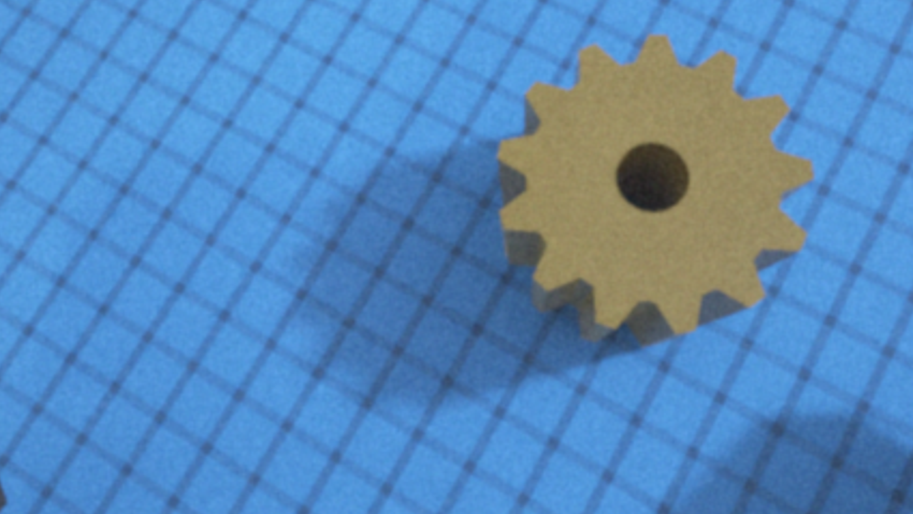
Prompt: Before grasping the gear @ (662, 162), does the gripper need to go left?
Response: No.

Prompt: On which side, left or right, of the fingers is the point at (899, 282)?
Response: Right.

Prompt: How far must you still advance to be level with the gear @ (662, 162), in millimetres?
Response: Approximately 14 millimetres.

Prompt: Which one, up or down in the camera frame, makes the tool point straight at the gear @ (662, 162)?
Response: Up.

Prompt: What distance lies between the point at (454, 192) and the tips of the gripper, in millimetres?
Response: Approximately 36 millimetres.

Prompt: How far to go forward till I'm level with the point at (899, 282), in millimetres?
Response: Approximately 18 millimetres.

